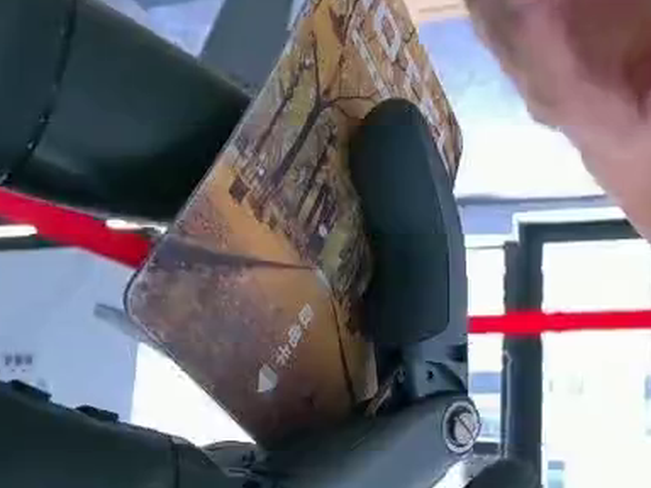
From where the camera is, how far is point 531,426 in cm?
349.4

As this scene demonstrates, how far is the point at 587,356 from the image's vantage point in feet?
11.55

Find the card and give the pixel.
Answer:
(297, 205)

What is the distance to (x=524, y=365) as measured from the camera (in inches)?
140.98

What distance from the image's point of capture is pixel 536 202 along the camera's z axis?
3464mm

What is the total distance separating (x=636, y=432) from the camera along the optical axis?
3.33m

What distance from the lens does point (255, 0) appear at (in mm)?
1393

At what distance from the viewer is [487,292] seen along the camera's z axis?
3.92 m
